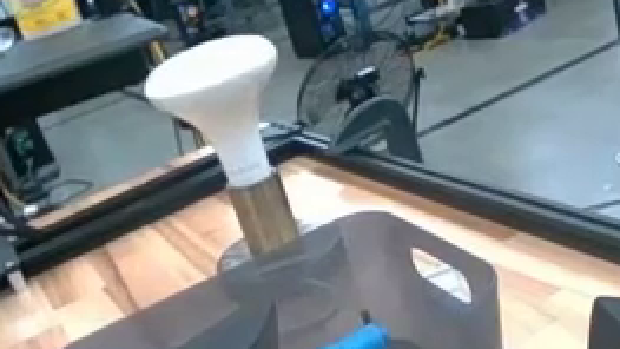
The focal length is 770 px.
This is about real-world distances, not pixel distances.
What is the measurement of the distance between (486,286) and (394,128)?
0.47 meters

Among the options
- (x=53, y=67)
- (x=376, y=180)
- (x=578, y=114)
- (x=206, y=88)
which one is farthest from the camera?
(x=578, y=114)

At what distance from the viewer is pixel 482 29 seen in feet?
14.48

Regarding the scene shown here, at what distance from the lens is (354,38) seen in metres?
4.48

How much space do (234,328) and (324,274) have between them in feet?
1.12

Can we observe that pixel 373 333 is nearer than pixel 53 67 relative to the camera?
Yes

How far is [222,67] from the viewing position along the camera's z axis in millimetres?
517

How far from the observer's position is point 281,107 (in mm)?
3436

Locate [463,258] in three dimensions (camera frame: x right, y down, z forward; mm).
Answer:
(75, 41, 366)

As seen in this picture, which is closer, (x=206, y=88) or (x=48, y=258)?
(x=206, y=88)

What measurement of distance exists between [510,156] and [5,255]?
2.32 meters

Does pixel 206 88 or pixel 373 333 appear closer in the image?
pixel 373 333

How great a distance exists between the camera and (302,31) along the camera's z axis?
4522mm

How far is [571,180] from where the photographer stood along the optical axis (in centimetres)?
247.7

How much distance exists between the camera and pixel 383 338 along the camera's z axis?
430 mm

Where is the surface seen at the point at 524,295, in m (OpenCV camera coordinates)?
(0.134, 0.075, 0.462)

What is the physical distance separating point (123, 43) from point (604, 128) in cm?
219.8

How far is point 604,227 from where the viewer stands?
0.48 metres

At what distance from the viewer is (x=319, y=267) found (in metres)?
0.43

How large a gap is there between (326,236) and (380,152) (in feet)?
1.16

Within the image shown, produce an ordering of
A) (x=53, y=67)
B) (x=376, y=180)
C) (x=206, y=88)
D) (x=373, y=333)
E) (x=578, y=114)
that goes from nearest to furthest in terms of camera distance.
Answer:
(x=373, y=333), (x=206, y=88), (x=376, y=180), (x=53, y=67), (x=578, y=114)

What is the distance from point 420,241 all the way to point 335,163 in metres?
0.39

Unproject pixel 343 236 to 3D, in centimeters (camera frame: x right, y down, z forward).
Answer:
(2.0, 3.6, 43.1)
